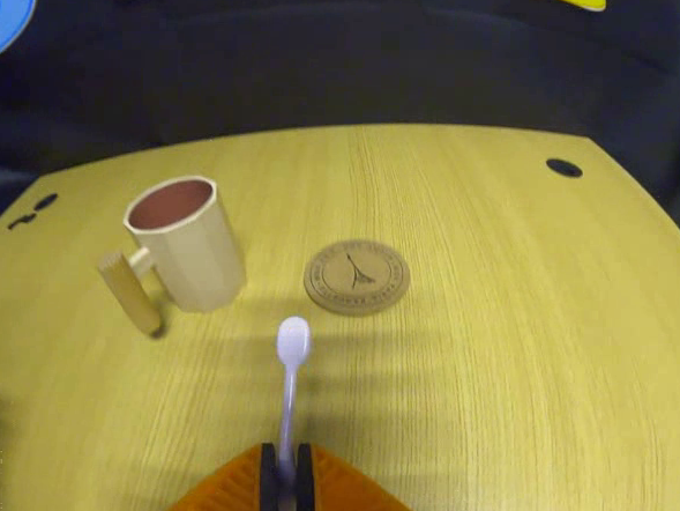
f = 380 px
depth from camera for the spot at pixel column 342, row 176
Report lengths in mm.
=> Somewhere near 435 mm.
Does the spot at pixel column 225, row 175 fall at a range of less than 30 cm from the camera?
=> No
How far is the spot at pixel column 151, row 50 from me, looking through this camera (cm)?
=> It's 38.4 cm away.
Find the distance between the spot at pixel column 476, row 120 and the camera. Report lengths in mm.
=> Looks like 521 mm.
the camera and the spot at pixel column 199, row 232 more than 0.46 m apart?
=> No
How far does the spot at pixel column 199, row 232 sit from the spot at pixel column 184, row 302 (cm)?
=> Looks like 7.9 cm.
